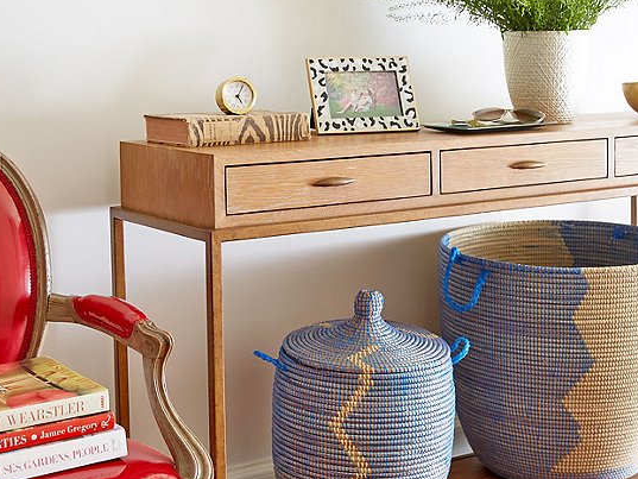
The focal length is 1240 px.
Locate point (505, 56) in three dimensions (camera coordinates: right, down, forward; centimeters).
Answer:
(41, -40, 270)

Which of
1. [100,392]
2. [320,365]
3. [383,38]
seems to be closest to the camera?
[100,392]

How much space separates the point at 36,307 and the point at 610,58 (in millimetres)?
1644

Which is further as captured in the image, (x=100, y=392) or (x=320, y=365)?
(x=320, y=365)

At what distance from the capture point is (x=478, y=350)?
261 cm

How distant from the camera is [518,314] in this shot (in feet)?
8.31

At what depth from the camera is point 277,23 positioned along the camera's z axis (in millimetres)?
2617

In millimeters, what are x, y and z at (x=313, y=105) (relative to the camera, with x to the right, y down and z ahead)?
(-11, -263, 2447)

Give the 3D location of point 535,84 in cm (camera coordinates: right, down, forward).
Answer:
(46, -33, 265)

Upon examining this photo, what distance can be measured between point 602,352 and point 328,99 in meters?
0.77

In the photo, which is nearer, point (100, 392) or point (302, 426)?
point (100, 392)

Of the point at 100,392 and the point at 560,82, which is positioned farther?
the point at 560,82

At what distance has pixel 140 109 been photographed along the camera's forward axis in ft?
8.16

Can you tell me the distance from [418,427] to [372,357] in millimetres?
160

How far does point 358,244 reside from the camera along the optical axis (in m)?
2.79

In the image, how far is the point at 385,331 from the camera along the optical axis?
7.93 ft

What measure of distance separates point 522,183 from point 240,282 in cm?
63

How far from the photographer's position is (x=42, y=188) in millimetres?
2386

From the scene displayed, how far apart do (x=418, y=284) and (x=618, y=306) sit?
1.80ft

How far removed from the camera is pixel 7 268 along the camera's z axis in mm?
2147

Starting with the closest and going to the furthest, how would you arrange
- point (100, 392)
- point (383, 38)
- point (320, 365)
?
point (100, 392)
point (320, 365)
point (383, 38)

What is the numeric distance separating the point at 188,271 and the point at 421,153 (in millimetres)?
580

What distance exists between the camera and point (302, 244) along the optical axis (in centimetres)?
270
